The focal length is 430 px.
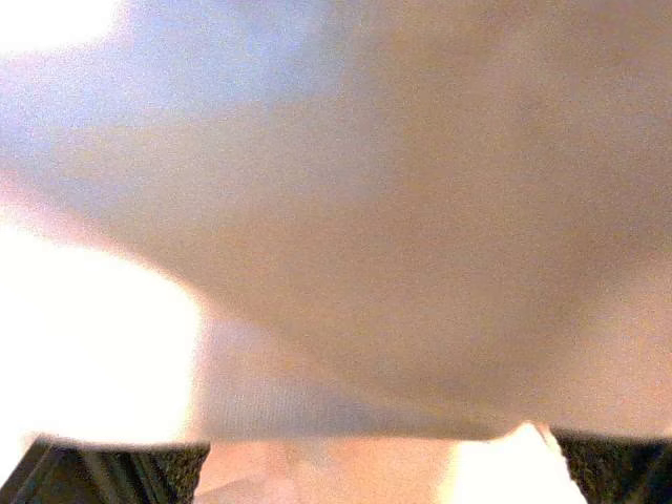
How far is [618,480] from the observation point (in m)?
0.067

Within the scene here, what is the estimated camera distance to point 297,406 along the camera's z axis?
0.065 meters

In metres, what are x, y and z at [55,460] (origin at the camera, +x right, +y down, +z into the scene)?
(-0.038, 0.028, 0.056)

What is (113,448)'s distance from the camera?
61 millimetres

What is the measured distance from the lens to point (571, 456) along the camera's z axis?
77 millimetres

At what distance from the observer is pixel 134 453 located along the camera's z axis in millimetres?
63

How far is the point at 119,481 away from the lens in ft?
0.203

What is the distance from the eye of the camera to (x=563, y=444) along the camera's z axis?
0.078 m

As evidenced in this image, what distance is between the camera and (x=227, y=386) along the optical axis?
0.214 feet

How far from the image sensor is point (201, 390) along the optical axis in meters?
0.065
